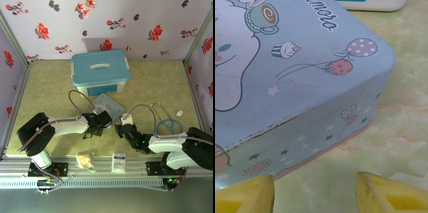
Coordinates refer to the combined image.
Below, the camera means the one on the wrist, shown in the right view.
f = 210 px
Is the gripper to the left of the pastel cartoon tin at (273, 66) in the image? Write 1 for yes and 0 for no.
0

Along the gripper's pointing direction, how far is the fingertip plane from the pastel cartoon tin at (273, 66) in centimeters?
4.4 centimeters

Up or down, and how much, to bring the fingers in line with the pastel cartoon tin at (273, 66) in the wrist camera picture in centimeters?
4.3 centimeters up

